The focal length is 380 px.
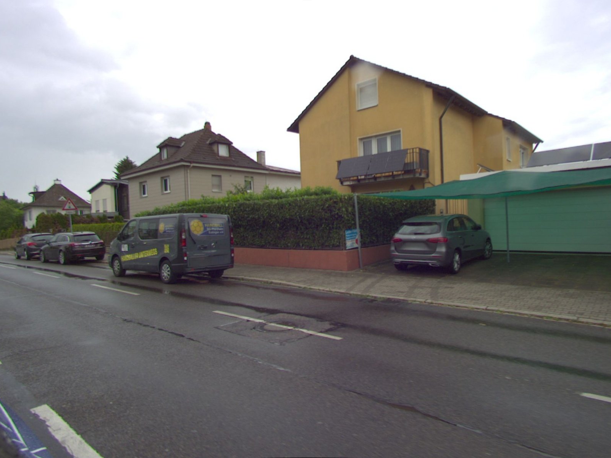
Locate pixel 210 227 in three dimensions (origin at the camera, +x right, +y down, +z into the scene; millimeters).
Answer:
(-2732, -40, 11048)

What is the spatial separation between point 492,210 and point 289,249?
24.9 feet

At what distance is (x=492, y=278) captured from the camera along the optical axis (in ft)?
30.9

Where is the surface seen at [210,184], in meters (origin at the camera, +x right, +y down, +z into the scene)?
(-7.52, -3.41, 30.06)

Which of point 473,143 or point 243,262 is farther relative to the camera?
point 473,143

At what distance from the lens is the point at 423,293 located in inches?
331

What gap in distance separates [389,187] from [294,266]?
7548mm

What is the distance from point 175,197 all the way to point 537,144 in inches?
1005

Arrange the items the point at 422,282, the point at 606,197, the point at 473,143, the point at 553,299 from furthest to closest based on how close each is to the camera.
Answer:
the point at 473,143 > the point at 606,197 > the point at 422,282 > the point at 553,299

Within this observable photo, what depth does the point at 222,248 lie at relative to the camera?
11284mm

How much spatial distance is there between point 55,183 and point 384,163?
63.1m

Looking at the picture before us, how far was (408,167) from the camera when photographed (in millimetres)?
16506

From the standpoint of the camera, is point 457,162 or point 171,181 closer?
point 457,162

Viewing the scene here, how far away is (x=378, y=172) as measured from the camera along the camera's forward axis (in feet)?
54.2

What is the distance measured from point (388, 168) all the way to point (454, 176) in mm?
4052

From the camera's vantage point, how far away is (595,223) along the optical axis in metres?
11.9

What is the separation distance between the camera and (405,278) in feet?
33.8

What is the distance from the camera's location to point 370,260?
12536 millimetres

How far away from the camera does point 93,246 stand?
18.2 m

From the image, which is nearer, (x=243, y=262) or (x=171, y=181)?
(x=243, y=262)

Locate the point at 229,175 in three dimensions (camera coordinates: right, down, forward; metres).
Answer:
(-6.28, -4.30, 31.55)

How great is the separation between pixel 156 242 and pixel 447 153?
13.3 m

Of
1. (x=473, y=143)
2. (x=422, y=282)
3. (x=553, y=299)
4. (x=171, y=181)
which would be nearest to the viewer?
(x=553, y=299)
